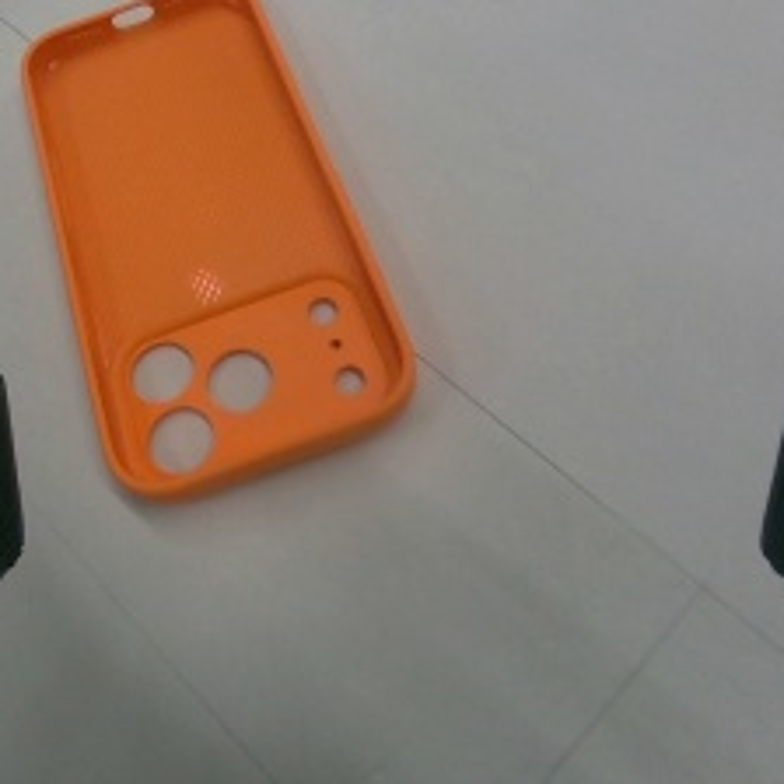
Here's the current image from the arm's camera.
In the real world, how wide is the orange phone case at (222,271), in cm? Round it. 8cm
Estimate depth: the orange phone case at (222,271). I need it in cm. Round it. 20cm
